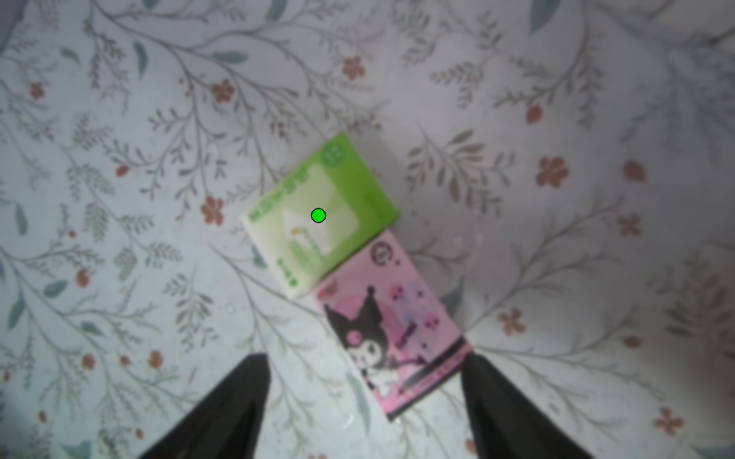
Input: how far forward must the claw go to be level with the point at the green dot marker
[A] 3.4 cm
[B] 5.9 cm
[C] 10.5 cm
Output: [B]
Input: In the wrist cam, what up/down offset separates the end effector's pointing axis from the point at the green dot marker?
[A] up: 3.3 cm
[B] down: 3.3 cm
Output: [A]
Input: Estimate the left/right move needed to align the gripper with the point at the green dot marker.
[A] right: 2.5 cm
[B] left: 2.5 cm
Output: [B]
